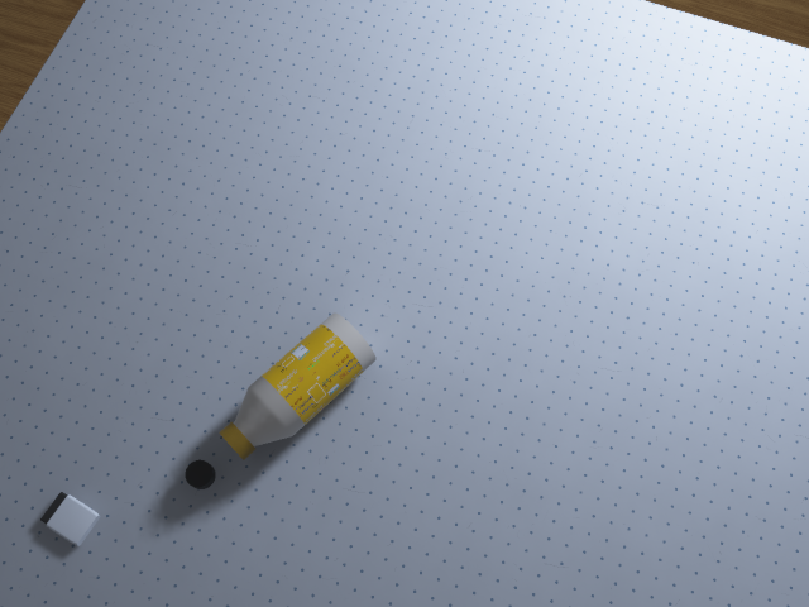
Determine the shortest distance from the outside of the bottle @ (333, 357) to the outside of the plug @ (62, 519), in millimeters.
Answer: ~115 millimetres
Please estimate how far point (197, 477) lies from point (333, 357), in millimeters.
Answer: ~146 millimetres
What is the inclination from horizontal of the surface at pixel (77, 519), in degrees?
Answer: ~0°
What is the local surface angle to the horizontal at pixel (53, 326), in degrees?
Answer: ~0°
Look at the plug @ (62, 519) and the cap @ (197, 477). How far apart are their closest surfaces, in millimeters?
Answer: ~74 millimetres
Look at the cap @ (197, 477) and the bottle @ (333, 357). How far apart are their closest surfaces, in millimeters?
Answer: ~22 millimetres
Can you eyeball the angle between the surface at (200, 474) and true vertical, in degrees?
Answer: ~90°
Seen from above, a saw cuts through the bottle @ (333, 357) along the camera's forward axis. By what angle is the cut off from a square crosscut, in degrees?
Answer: ~44°
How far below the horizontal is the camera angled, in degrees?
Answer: ~69°
